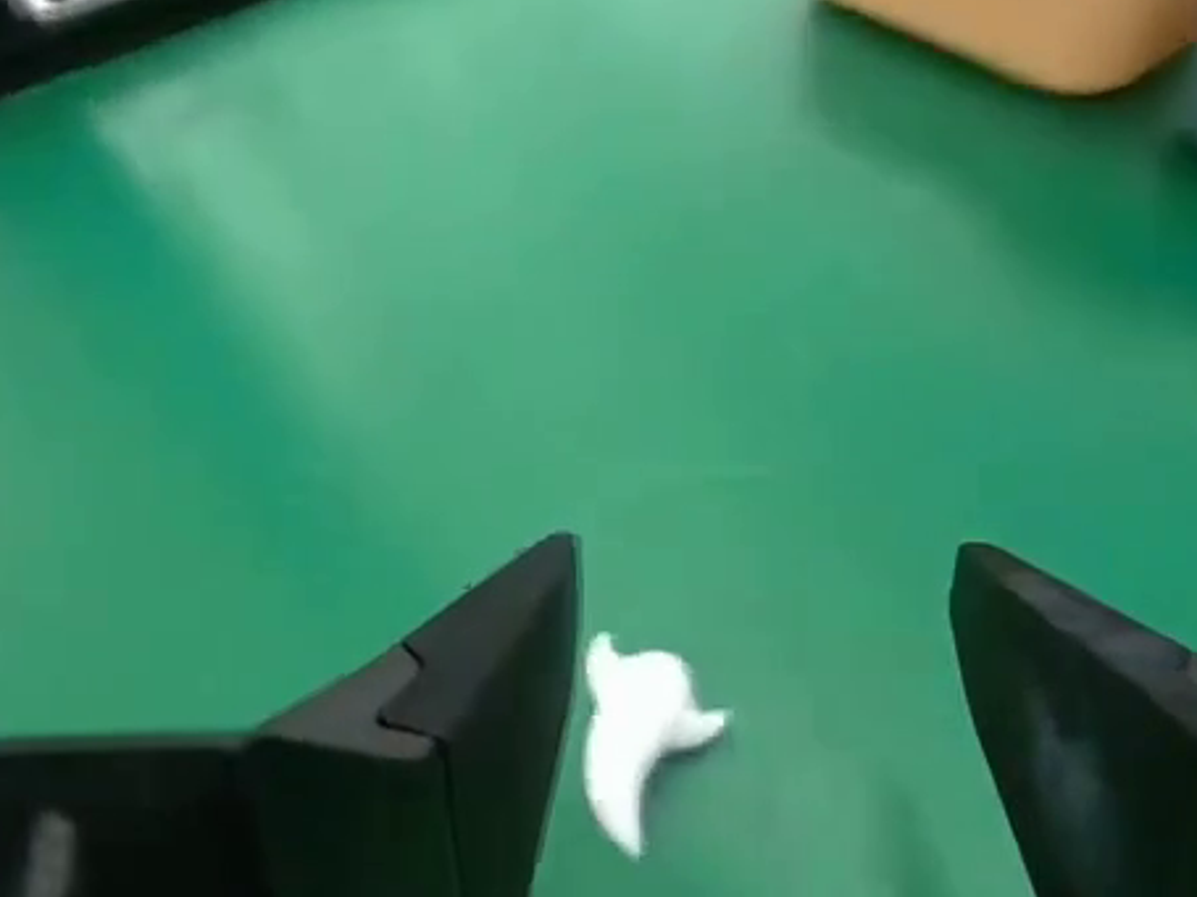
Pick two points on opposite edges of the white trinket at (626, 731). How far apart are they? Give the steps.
True size ≈ 3.0 cm
Edge pixels: (585, 793), (678, 655)
Size in pixels = √((678 − 585)² + (793 − 655)²) = 166 px
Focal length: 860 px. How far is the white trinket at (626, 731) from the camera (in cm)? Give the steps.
Depth = focal length × true size / size in pixels = 860 × 3.0 / 166 = 15.5 cm
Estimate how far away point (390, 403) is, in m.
0.222
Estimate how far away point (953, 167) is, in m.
0.266
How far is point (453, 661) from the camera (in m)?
0.073
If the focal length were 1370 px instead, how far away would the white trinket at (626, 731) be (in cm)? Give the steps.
Depth = focal length × true size / size in pixels = 1370 × 3.0 / 166 = 24.8 cm
